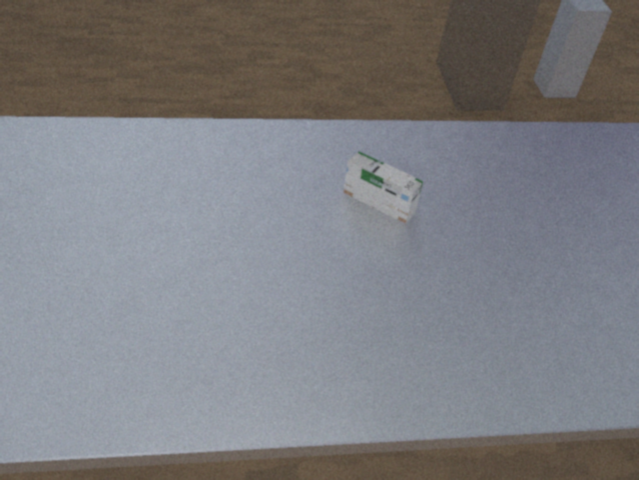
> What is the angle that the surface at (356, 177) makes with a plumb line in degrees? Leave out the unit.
0
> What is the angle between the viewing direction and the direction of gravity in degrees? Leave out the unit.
45
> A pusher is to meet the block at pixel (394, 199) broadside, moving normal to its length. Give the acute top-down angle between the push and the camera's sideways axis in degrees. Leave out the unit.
61
